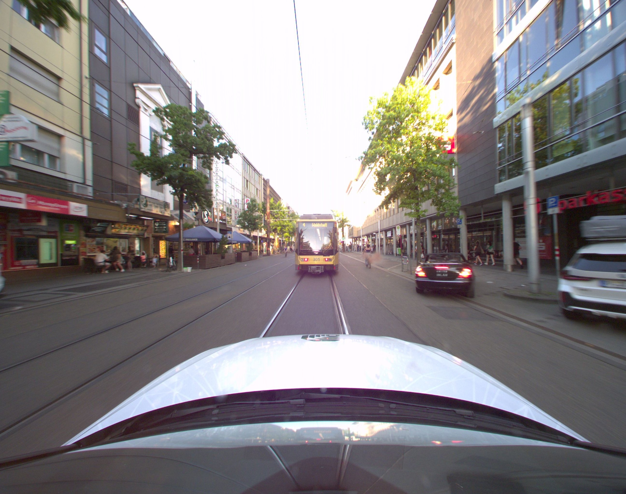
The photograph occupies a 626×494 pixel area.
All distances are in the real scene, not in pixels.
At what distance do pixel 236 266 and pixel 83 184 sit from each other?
33.1ft

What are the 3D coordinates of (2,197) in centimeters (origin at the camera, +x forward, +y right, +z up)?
(809, -1087, 165)

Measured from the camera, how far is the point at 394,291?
8040 mm

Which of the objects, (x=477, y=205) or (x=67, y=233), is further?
(x=477, y=205)

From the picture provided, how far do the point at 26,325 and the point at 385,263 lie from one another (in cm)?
1932

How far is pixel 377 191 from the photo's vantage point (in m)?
13.9

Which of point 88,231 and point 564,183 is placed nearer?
point 564,183

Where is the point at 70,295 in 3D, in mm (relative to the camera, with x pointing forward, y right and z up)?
(8021, -8443, -1681)

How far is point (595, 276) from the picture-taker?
4258 mm

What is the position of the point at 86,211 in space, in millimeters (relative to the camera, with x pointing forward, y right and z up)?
(10912, -10774, 1549)

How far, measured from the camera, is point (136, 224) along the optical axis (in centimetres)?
1688

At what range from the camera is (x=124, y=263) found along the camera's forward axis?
14539 millimetres

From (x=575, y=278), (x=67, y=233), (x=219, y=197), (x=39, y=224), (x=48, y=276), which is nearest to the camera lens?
(x=575, y=278)

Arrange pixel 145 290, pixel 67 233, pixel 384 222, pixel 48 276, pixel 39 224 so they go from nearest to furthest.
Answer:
pixel 145 290 → pixel 39 224 → pixel 48 276 → pixel 67 233 → pixel 384 222

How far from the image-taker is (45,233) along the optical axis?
37.7 feet

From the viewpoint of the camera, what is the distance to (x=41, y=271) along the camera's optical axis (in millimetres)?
11266

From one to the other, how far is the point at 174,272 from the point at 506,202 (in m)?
19.1

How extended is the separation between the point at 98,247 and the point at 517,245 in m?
24.6

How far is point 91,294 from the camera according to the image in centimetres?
823

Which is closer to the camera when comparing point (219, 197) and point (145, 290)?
point (145, 290)

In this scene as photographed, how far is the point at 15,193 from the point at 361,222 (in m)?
53.1

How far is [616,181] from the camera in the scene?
9.71 metres

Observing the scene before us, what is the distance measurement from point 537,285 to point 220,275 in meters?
13.6
